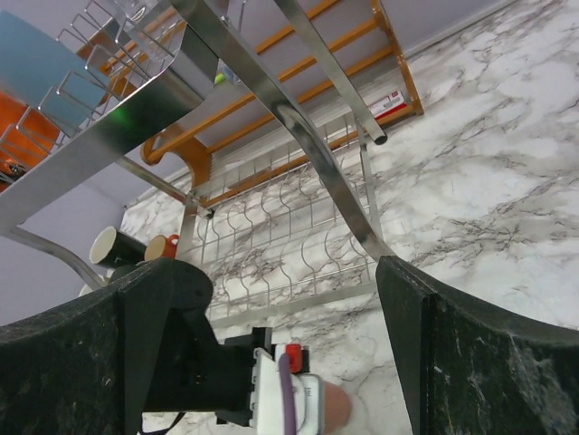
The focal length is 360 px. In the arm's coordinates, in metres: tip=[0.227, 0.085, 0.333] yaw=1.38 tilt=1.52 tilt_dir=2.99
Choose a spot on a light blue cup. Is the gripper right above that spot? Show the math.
Light blue cup: at (37, 62)
Where the gripper would land: (456, 387)
Offset right in the image ≈ -0.223 m
Offset up in the image ≈ 0.248 m
Image right, in the arm's axes = (cos(yaw), sin(yaw)) = (cos(1.38), sin(1.38)) = (0.190, 0.982)
Image up, in the arm's axes = (-sin(yaw), cos(yaw)) = (-0.982, 0.190)
Move = offset right · image right + offset up · image up = -0.223 · (0.190, 0.982) + 0.248 · (-0.982, 0.190) = (-0.286, -0.172) m
Target = tip + move = (0.227, 0.085) + (-0.286, -0.172) = (-0.059, -0.087) m
Length of the move = √((-0.286)² + (-0.172)²) = 0.334 m
Lined up (within 0.02 m)? 0.334 ≥ 0.02, so no
